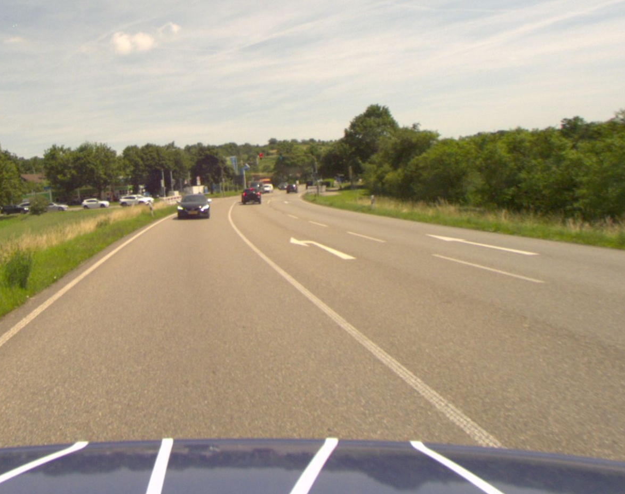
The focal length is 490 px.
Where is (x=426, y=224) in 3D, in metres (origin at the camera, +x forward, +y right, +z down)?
(21.96, 4.18, -0.99)

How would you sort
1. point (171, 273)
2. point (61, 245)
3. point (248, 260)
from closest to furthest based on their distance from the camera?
point (171, 273), point (248, 260), point (61, 245)

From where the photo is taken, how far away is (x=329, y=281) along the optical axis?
9.24 m

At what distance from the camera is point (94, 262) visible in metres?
10.9

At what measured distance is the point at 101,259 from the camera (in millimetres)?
11425

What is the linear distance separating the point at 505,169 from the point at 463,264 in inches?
919

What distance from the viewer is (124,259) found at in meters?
11.5

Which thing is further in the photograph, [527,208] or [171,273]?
[527,208]

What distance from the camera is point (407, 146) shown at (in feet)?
158

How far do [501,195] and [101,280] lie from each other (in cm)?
2742

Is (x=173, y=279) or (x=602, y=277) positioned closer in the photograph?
(x=173, y=279)

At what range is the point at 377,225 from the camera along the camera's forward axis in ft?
69.8

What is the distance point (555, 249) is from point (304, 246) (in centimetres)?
582

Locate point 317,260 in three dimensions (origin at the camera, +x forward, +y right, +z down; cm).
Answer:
(1175, -6, 29)

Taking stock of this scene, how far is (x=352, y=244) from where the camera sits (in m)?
14.9

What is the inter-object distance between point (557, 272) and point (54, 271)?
9.49m

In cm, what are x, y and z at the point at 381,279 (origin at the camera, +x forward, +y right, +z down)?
(946, 104, 55)

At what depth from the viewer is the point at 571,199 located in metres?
26.2

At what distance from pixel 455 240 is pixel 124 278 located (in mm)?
10098

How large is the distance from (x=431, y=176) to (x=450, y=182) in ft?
4.51

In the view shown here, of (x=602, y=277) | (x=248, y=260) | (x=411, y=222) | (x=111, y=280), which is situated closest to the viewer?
(x=111, y=280)

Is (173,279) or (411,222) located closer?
(173,279)

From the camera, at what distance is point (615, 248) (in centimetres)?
1366
